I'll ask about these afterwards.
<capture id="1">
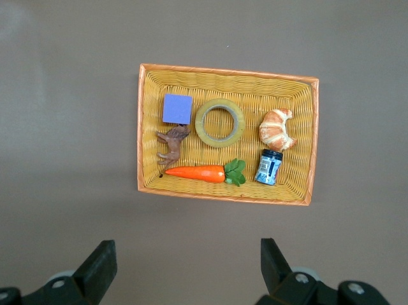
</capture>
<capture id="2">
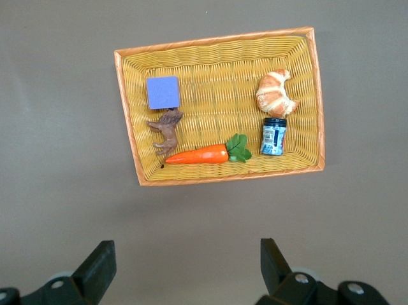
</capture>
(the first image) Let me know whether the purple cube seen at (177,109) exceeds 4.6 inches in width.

No

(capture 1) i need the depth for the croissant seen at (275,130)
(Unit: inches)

22 inches

